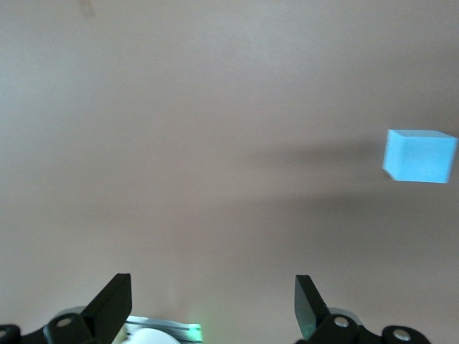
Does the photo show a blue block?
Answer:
yep
